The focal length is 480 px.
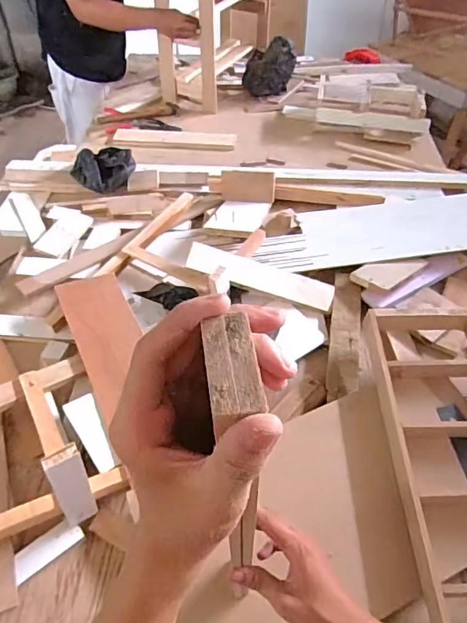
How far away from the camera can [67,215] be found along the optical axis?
4.184 ft

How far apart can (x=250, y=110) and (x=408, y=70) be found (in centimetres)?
75.3

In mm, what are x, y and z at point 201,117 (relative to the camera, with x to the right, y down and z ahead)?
(-112, -691, 1698)

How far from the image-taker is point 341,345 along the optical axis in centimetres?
97.3

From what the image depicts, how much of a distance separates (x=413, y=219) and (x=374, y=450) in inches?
23.76

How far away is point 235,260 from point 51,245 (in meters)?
0.498

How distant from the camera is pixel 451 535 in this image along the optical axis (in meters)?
0.703

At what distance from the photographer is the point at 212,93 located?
169.2cm

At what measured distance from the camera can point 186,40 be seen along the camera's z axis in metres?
1.600

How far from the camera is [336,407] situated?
0.837 m

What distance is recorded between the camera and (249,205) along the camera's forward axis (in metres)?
1.291

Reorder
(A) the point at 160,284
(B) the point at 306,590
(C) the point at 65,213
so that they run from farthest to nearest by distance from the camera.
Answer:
(C) the point at 65,213 → (A) the point at 160,284 → (B) the point at 306,590

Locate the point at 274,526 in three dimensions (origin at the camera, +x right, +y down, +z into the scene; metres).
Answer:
(0.041, 0.214, 0.476)

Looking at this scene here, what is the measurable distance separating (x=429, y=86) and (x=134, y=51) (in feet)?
4.294

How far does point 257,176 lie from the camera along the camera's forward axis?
4.251 feet

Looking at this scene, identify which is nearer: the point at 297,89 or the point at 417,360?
the point at 417,360

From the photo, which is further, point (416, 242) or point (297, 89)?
point (297, 89)

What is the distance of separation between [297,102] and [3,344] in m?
1.330

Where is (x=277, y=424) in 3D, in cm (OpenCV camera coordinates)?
(1.6, 4.3, 17.9)

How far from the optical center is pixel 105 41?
1.784 meters

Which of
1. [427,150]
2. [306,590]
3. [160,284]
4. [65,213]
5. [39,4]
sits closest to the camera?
[306,590]

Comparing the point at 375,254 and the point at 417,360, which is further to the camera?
the point at 375,254

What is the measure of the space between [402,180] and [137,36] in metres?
1.465
